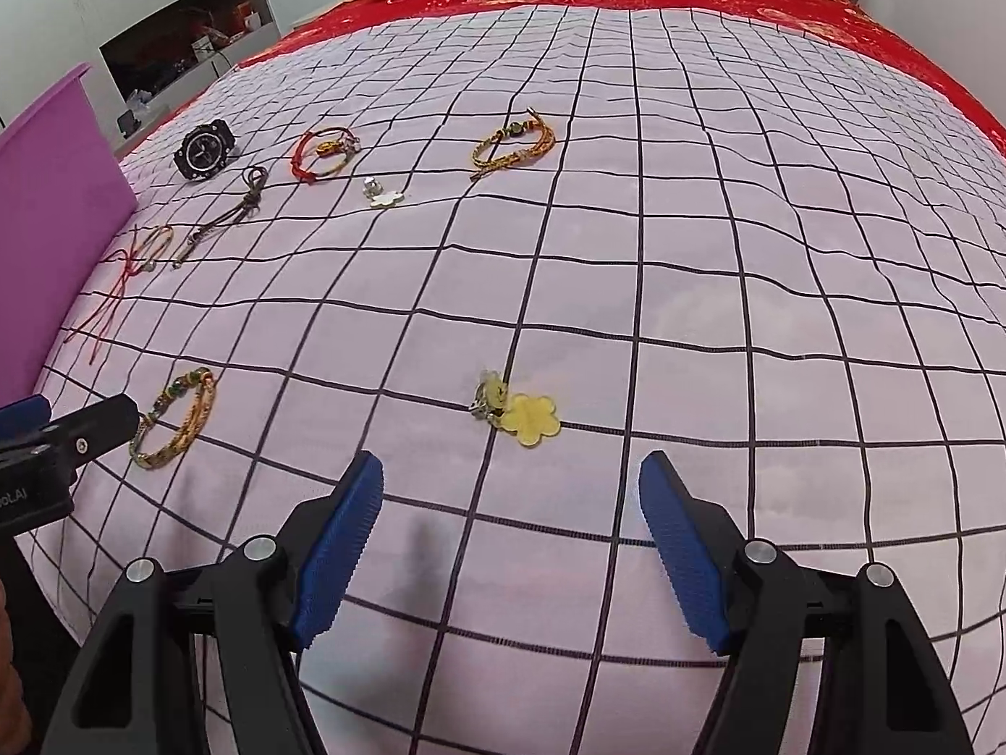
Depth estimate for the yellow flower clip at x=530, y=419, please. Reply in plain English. I'd say 155mm.
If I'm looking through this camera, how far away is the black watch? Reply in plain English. Around 322mm.
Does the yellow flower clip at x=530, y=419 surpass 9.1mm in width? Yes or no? yes
